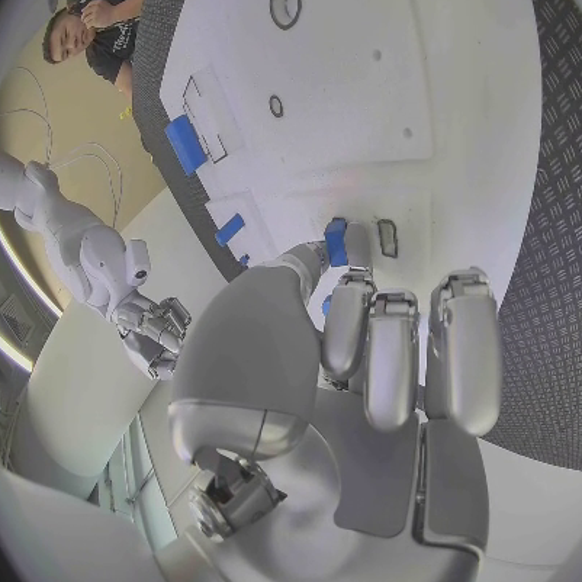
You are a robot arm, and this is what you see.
Depth comparison of the spot at x=140, y=230 and the spot at x=254, y=92: the farther is the spot at x=140, y=230.
Of the pair the spot at x=337, y=79 and the spot at x=206, y=138, the one farther out is the spot at x=206, y=138.
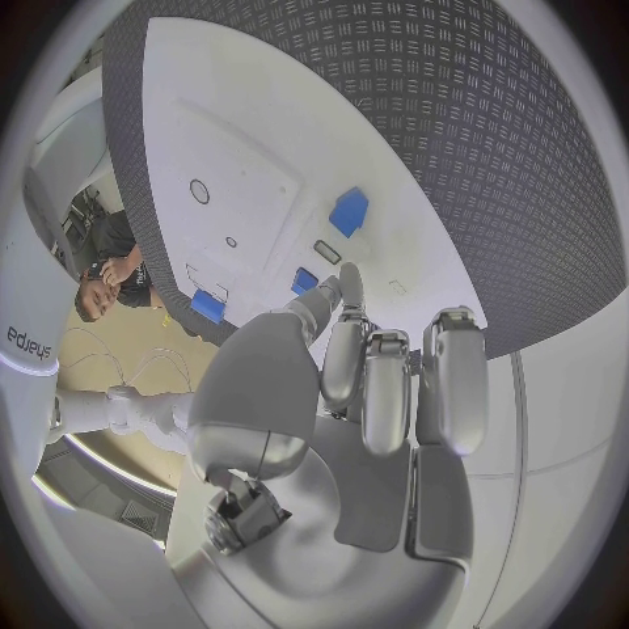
Depth comparison of the spot at x=233, y=202 and the spot at x=395, y=286: the farther is the spot at x=395, y=286.
Of the pair the spot at x=375, y=273 and the spot at x=397, y=223, the one farther out is the spot at x=375, y=273.
